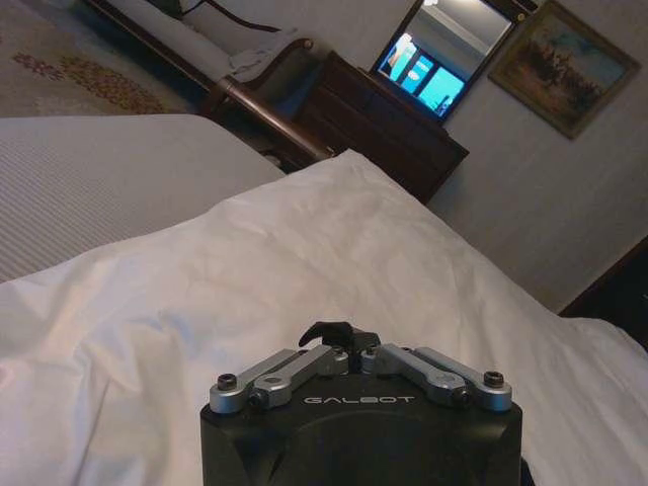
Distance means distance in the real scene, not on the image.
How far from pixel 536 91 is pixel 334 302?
3.105m

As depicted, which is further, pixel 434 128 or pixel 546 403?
pixel 434 128

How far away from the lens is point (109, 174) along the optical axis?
0.756 meters

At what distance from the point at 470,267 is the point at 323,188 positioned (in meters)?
0.479

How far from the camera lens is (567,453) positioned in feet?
1.804

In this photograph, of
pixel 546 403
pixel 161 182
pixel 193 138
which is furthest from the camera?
pixel 193 138

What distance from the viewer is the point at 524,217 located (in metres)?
3.197

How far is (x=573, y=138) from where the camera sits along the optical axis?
2.951m

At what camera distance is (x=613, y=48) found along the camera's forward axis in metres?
2.730

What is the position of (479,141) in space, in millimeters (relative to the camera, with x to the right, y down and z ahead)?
(1192, -834, 3086)

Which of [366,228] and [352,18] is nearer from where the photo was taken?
[366,228]

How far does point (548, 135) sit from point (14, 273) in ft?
11.004

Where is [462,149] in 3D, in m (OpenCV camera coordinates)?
(0.921, -0.671, 2.687)

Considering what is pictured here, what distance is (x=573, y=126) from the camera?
2925mm

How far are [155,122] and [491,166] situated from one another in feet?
8.912

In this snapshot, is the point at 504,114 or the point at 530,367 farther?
the point at 504,114

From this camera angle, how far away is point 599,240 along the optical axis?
313.6 cm

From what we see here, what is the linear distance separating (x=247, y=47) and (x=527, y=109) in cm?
218.3

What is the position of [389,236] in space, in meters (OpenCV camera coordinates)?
(0.137, -0.026, 0.861)

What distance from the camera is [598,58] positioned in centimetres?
276.4

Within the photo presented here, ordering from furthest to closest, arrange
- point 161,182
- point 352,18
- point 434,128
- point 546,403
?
point 352,18 → point 434,128 → point 161,182 → point 546,403

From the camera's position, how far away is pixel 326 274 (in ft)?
1.765

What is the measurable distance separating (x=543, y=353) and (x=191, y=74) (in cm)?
264.7
